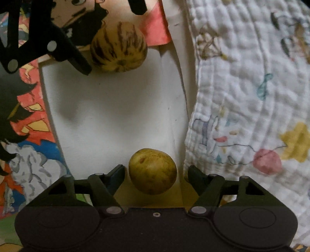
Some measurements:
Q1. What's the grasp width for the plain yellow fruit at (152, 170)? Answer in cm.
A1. Around 5.1 centimetres

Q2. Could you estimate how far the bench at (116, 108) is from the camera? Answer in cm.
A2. Around 14.9 centimetres

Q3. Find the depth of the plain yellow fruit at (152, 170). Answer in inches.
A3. Around 5.4 inches

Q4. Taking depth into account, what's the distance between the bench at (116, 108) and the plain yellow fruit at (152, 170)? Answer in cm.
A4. Around 7.5 centimetres

